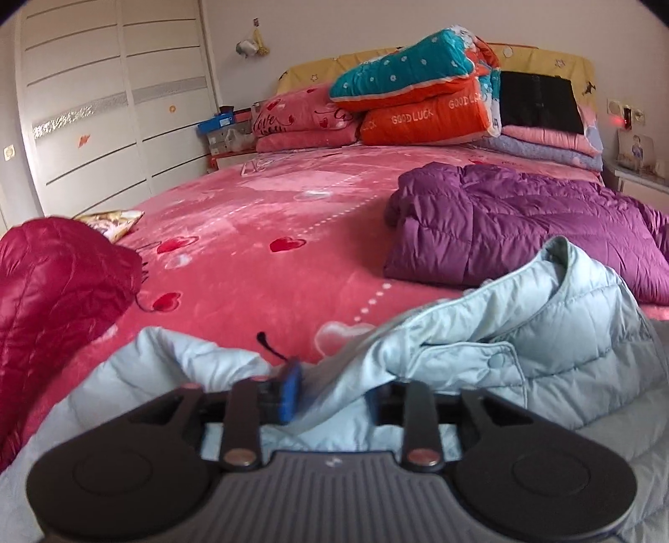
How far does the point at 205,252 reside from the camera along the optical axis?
1.641ft

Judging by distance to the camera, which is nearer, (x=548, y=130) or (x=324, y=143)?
(x=548, y=130)

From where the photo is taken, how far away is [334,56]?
5.223ft

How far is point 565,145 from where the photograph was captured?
2.799 feet

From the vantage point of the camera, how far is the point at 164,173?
6.722ft

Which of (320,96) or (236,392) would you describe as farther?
(320,96)

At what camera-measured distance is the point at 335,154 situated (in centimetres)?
118.9

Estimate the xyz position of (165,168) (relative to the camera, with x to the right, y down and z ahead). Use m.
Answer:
(-1.308, -0.990, 2.041)

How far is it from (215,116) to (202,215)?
1.996 m

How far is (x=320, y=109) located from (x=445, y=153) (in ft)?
2.315

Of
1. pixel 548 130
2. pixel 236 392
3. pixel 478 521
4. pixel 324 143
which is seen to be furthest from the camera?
pixel 324 143

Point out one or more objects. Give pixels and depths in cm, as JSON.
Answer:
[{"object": "pink heart-print bedspread", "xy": [259, 217], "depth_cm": 61.0}]

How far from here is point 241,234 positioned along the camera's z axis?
54.5 cm

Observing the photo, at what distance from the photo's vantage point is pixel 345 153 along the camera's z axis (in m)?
1.153

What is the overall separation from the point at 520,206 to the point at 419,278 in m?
0.178

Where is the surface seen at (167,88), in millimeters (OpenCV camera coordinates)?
(-1303, -1633, 1810)

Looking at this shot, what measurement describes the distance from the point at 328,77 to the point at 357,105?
0.705 meters

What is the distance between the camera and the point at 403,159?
37.22 inches
